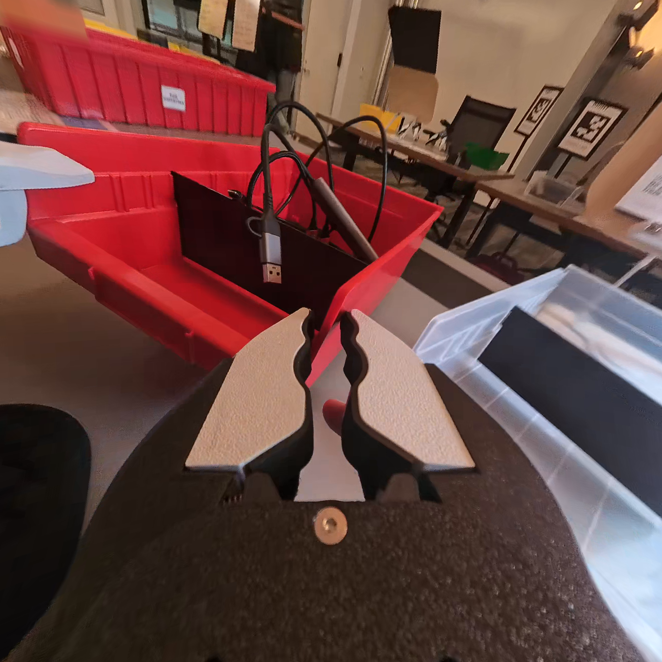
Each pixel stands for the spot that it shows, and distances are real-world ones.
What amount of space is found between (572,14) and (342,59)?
2.688 metres

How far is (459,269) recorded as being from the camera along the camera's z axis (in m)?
0.506

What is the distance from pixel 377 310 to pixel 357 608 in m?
0.321

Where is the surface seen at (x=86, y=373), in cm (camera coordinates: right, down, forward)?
(-18.0, 3.1, 20.5)

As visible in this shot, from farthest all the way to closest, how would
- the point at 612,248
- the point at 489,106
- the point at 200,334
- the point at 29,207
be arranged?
the point at 489,106 > the point at 612,248 > the point at 29,207 > the point at 200,334

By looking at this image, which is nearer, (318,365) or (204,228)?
(318,365)

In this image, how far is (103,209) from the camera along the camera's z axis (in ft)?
0.658

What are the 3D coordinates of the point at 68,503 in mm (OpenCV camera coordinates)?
(-132, 87, 140)

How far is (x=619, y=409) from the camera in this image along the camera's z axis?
221 millimetres

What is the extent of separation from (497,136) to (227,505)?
10.125ft

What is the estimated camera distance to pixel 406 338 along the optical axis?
32.2 centimetres

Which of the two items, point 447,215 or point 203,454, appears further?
point 447,215

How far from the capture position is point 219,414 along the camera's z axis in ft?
0.246

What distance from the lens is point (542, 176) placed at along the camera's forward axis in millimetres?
1390

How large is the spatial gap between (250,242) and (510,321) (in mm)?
248

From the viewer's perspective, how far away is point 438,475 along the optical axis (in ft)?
0.202

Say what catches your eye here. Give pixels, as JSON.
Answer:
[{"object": "clear plastic tub", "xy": [537, 376]}, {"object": "USB cables", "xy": [272, 172]}]

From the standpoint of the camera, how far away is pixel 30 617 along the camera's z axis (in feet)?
0.379
